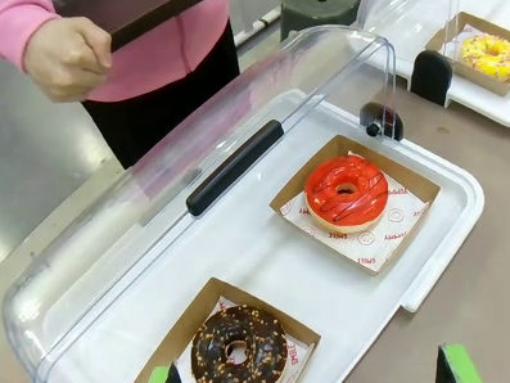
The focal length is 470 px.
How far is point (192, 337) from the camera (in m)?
0.455
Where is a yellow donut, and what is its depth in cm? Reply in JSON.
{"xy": [487, 53], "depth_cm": 61.2}
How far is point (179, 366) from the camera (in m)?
0.441
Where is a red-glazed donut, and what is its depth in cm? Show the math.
Position in the image: (347, 190)
Edge pixels: (306, 194), (387, 194)
Size in pixels = 387 - 306 = 81 px
Physical size ≈ 8.8 cm
Distance from the camera = focal length * physical size / size in pixels = 470 * 8.8 / 81 = 51.1 cm
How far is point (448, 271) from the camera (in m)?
0.477
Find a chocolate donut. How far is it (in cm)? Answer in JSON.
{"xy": [242, 381], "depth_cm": 40.3}
